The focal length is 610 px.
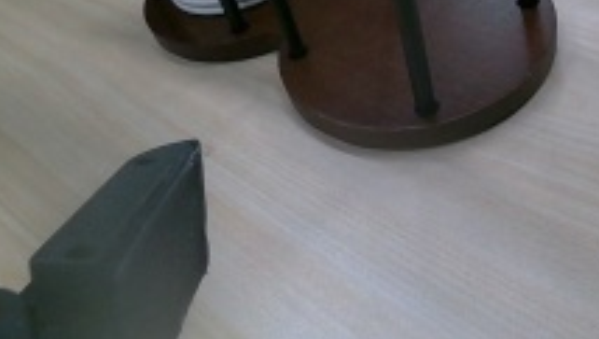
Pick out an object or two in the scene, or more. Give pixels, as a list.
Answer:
- holder (424, 43)

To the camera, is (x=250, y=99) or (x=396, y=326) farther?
(x=250, y=99)

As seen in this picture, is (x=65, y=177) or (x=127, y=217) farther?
(x=65, y=177)

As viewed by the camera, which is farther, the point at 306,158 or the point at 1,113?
the point at 1,113

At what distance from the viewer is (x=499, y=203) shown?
18.1cm

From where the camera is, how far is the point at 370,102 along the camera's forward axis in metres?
0.211

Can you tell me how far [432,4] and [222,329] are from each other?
146mm

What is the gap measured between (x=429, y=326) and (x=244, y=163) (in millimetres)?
94

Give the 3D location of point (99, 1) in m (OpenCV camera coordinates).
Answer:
(-0.110, -0.093, 0.344)

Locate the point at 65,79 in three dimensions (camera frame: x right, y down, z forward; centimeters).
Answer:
(-11.1, -4.3, 30.0)

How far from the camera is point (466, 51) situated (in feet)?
0.698

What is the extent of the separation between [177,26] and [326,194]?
125 mm

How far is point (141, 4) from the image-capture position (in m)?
0.328

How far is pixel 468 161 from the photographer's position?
19.5 centimetres

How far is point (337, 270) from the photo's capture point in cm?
18.4

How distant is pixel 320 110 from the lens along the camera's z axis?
0.217 m

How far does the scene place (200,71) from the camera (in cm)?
27.2

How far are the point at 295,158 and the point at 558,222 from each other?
0.303ft
